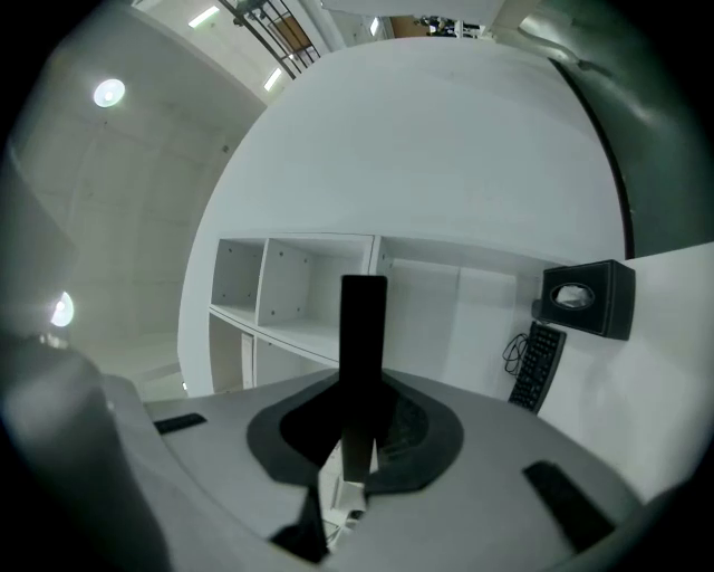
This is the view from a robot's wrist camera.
### From the camera's viewpoint, is point (262, 180) closer in than point (240, 231)? Yes or no?
no

### State how much farther from the camera point (231, 330) is than point (277, 282). Roughly is fine.
15 cm

### Tell me how far into the scene point (501, 258) sits, measured from the camera. Roughly is fine.
32 cm

### dist point (222, 353) to point (262, 180)? Roughly is fine.
96 cm

### What is the depth value of point (485, 178)? Roughly is fine.
48 cm

### What distance separates point (222, 353) from the camera? Roughly is fine.
61 cm

### Calculate the distance from point (277, 282) to point (240, 231). Roughly is fine.
23 cm

